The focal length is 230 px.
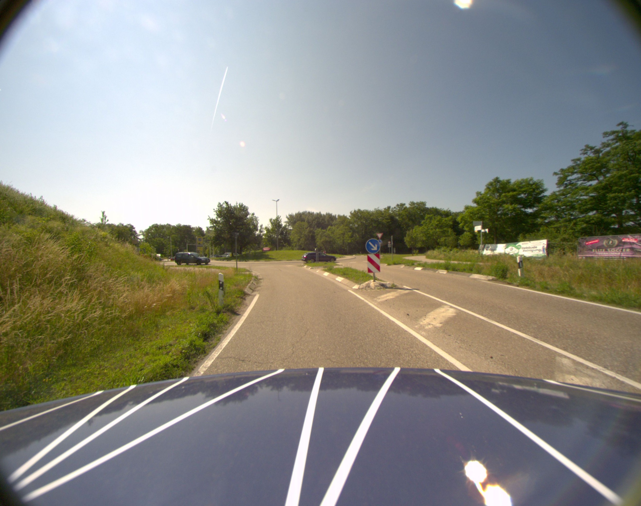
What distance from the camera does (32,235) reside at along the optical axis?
6.86 metres

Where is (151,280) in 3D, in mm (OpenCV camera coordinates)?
(-7636, 1113, 10100)

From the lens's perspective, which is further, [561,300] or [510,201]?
[510,201]

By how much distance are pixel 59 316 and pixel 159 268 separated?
11.7 meters

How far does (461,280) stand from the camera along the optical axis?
1105 cm

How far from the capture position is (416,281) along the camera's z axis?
11.1 metres

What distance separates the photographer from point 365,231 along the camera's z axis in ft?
225

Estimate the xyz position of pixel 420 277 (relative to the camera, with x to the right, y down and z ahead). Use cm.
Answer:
(551, 122, 1262)

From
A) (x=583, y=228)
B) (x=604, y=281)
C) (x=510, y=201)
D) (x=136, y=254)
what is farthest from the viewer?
(x=583, y=228)

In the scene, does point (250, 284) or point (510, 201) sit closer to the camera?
point (250, 284)

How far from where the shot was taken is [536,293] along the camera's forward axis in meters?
7.09

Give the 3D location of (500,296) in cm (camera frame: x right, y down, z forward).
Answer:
(567, 131, 713)

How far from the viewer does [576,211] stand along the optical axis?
112ft

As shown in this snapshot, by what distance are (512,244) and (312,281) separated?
21.6 m

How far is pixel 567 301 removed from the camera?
6.16m

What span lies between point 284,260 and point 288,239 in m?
21.1

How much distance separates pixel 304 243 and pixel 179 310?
63.1 metres

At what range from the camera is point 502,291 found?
312 inches

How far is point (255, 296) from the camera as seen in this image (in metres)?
8.90

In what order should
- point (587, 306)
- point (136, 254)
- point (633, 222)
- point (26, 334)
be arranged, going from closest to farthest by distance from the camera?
point (26, 334)
point (587, 306)
point (136, 254)
point (633, 222)

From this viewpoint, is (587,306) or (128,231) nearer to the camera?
(587,306)

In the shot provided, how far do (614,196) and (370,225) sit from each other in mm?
47646

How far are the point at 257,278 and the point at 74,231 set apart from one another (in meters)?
8.47
